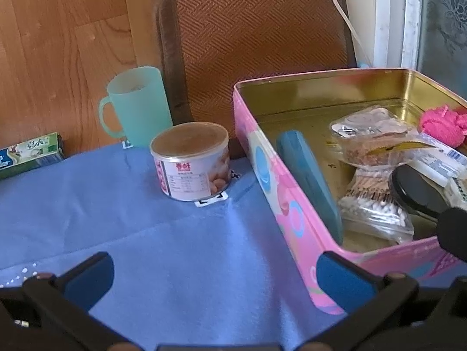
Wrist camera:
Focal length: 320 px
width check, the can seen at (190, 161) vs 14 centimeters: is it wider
no
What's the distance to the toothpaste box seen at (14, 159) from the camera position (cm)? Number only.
44
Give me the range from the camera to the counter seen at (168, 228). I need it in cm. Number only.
32
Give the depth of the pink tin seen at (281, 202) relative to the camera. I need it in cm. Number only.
28
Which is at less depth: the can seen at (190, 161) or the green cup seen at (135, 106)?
can
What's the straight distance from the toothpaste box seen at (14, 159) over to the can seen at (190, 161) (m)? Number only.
0.32
